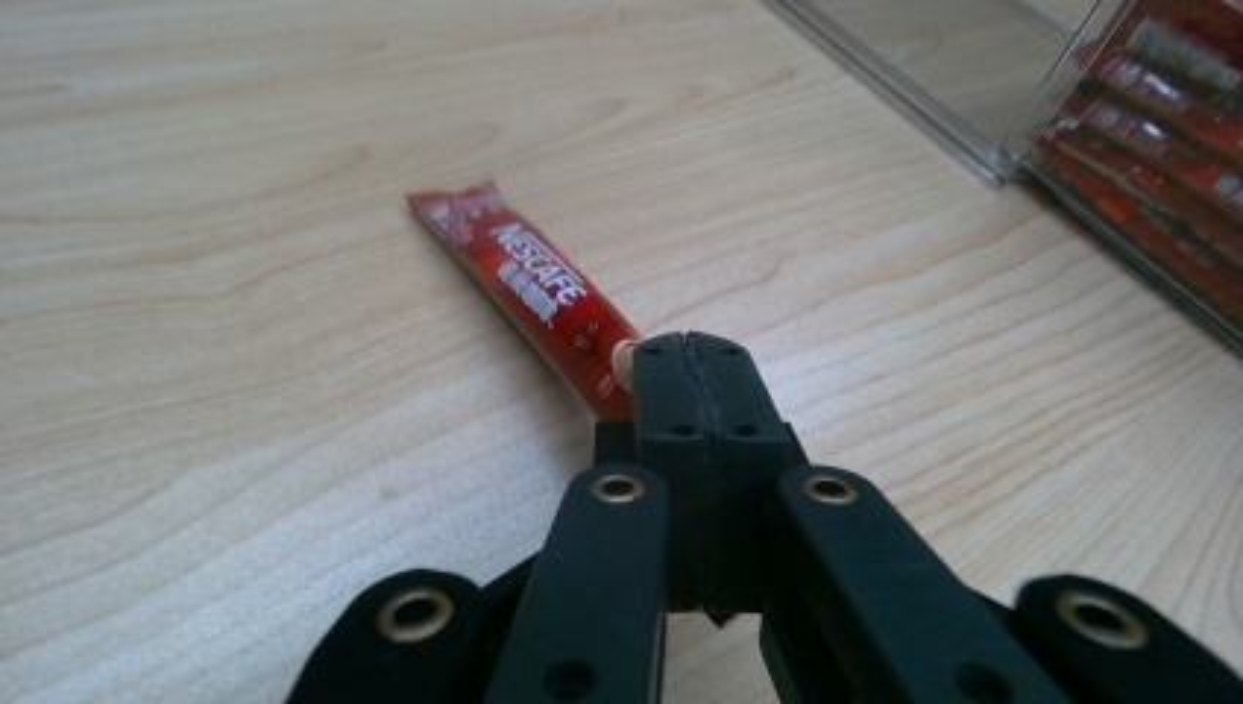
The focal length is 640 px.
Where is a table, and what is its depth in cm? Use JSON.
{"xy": [221, 441], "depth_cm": 13.1}
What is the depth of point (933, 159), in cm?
23.6
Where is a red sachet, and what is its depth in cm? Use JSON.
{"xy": [532, 294], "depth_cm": 14.0}
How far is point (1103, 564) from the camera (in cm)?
14.1
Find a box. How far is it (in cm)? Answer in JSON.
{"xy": [1027, 133], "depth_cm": 21.4}
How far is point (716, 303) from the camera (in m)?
0.175
